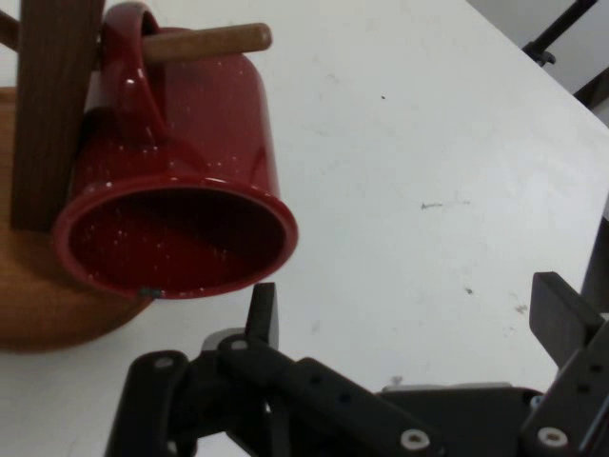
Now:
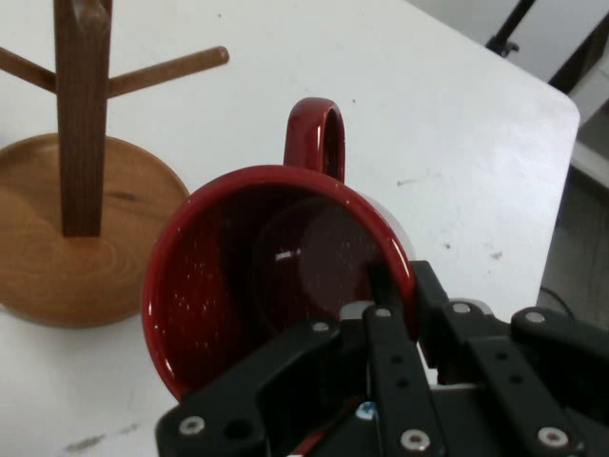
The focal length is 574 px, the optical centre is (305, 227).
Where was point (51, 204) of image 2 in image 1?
[0, 183]
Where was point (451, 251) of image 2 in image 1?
[473, 298]
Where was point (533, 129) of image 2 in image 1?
[570, 161]
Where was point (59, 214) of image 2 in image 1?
[8, 198]
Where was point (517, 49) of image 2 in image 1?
[553, 62]
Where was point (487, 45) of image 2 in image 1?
[525, 51]
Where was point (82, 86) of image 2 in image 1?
[57, 50]
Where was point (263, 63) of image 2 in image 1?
[286, 36]
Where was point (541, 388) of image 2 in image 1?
on the gripper
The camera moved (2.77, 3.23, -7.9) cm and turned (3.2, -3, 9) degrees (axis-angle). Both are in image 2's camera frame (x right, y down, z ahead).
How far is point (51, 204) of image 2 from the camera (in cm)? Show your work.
Same point in image 1: (0, 183)
Lens distortion: small
Corrected for the turn = (0, 183) rotated by (-3.2, 3, -9) degrees = (37, 260)
Shift in y = 260 - 204 = 56 px
Pixels from centre = 260 - 227 = 33 px
Depth = (focal length × move down - pixels from centre × move ahead) / shift = (574 × 3.23 - 33 × (-7.9)) / 56 = (1854.02 - (-260.7)) / 56 = 2114.72 / 56 = 37.8 cm
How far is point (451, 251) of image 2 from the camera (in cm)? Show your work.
Same point in image 1: (473, 298)
Lens distortion: small
Corrected for the turn = (473, 298) rotated by (-3.2, 3, -9) degrees = (519, 302)
Shift in x = 519 - 451 = 68 px
Pixels from centre = 519 - 305 = 214 px
Depth = (focal length × move right - pixels from centre × move ahead) / shift = (574 × 2.77 - 214 × (-7.9)) / 68 = (1589.98 - (-1690.6)) / 68 = 3280.58 / 68 = 48.2 cm
